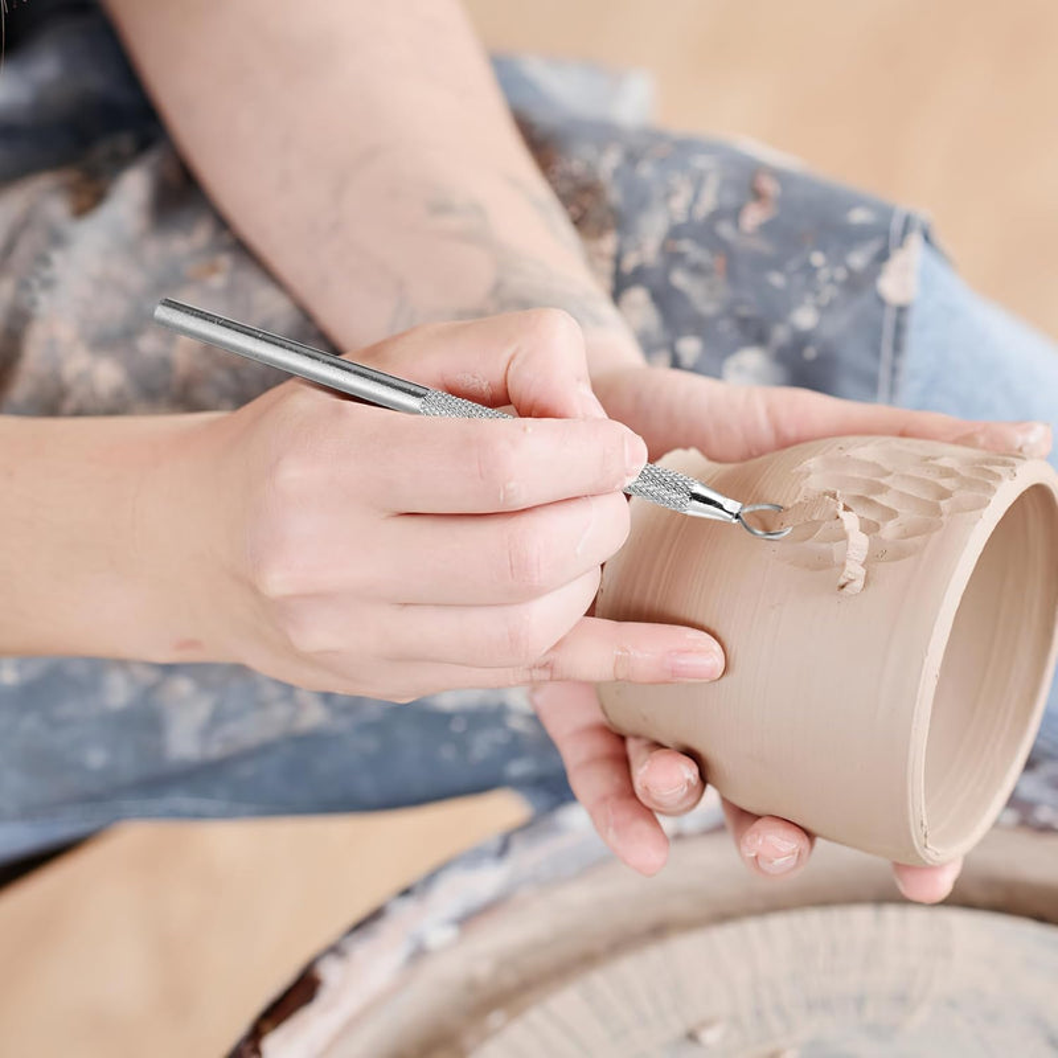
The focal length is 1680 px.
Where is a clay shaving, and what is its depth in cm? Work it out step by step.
Position in the image: (852, 534)
Opposite edges: (810, 497), (865, 579)
Size in the image = sqrt((865 - 810)**2 + (579 - 497)**2) = 99 px
Real size ~ 2.0 cm
Distance from the camera = focal length * real size / size in the image = 1680 * 2.0 / 99 = 33.9 cm
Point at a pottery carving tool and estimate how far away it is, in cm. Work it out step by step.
Position in the image: (435, 404)
Opposite edges: (155, 308), (784, 530)
Size in the image = sqrt((784 - 155)**2 + (530 - 308)**2) = 667 px
Real size ~ 12.8 cm
Distance from the camera = focal length * real size / size in the image = 1680 * 12.8 / 667 = 32.2 cm
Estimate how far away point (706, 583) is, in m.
0.358
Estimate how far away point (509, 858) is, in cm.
42.4
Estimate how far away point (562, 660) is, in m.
0.350
